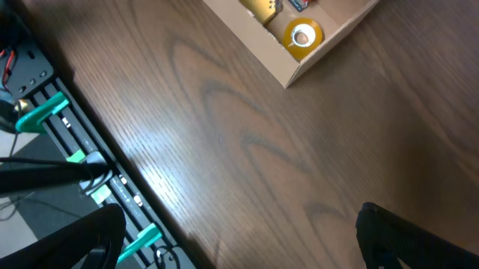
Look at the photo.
(1) Is the tape roll near (303,36) right of the claw? Answer yes or no.
Solution: Yes
(2) Based on the image, should the gripper go left or right to retreat from the box near (338,14)?
Solution: Left
